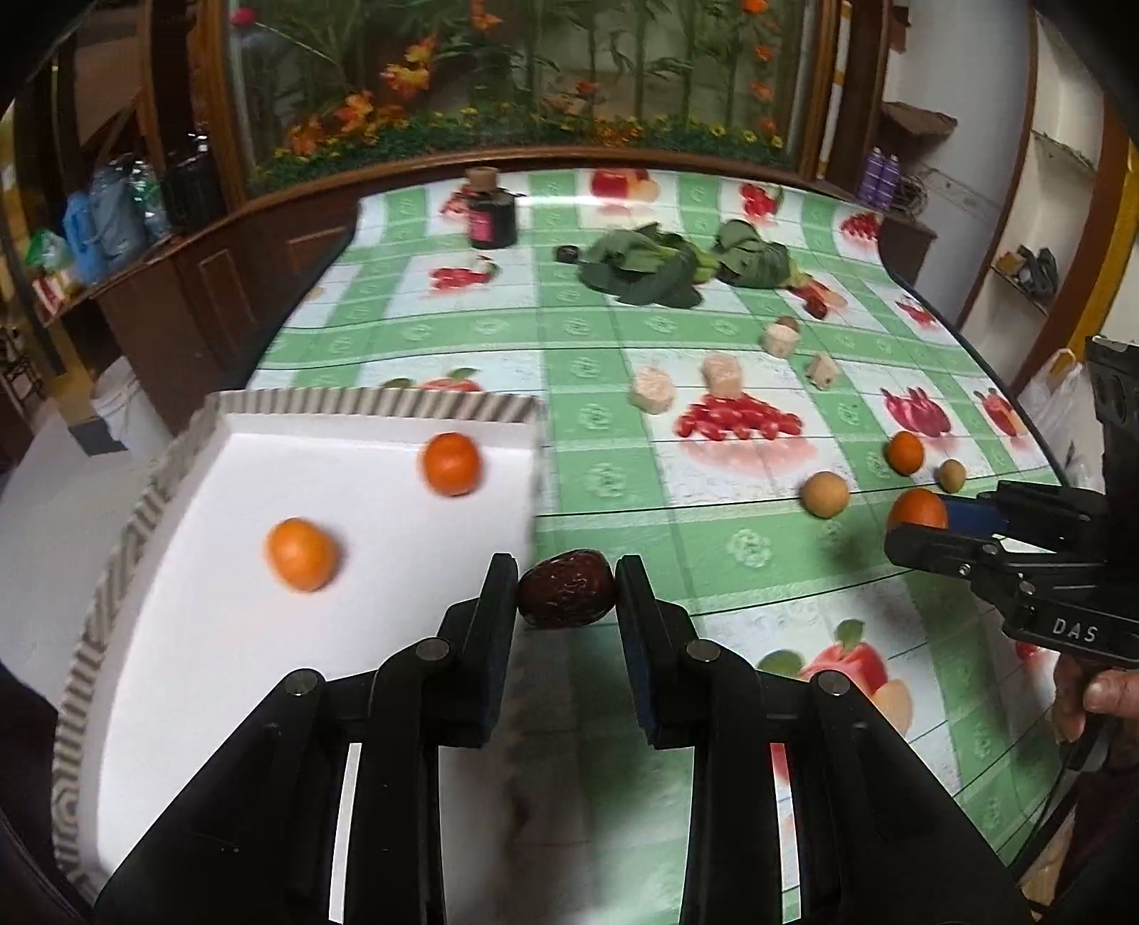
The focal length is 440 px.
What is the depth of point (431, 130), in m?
0.92
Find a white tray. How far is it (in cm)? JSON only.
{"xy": [213, 605], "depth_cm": 16.5}
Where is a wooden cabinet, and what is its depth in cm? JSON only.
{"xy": [235, 263], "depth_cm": 95.3}
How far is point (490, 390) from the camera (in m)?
0.28
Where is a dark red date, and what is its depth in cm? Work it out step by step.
Pixel: (566, 587)
Opposite edges: (553, 556), (577, 627)
Span in pixels = √((577 - 553)² + (627 - 556)²) = 75 px
Real span ≈ 2.1 cm
Distance = focal length × real span / span in pixels = 440 × 2.1 / 75 = 12.3 cm
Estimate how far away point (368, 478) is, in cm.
22.6
